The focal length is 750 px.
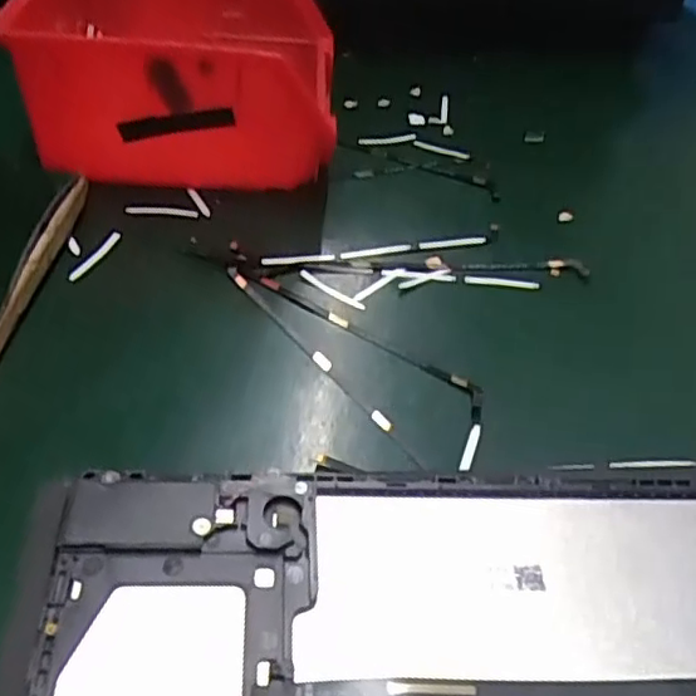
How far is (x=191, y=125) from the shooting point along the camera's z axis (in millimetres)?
328

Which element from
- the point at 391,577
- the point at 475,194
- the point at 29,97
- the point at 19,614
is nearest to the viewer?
the point at 19,614

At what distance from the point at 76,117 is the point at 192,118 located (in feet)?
0.165

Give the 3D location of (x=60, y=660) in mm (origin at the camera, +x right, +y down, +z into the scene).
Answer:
(-67, 72, 176)

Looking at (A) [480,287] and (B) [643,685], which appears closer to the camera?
(B) [643,685]

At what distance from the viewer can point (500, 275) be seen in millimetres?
325

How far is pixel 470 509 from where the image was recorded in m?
0.219

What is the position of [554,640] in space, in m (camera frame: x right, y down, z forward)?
(0.052, 0.073, 0.192)

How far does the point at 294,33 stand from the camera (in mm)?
401

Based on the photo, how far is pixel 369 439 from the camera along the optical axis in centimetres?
26.1

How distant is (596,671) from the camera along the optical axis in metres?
0.187

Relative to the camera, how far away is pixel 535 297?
0.329 meters

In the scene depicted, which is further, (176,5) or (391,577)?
(176,5)

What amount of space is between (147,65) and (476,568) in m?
0.233

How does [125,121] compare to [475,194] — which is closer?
[125,121]

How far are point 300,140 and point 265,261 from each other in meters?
0.059

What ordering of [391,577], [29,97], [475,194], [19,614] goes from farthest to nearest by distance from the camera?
[475,194] > [29,97] > [391,577] > [19,614]

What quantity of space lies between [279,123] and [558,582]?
0.721 feet

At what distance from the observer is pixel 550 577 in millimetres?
205

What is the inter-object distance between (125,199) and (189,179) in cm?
3.1

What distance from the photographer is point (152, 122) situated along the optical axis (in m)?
0.327

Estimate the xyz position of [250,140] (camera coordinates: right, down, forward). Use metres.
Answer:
(-0.043, -0.093, 0.333)

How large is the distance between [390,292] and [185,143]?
0.115 meters
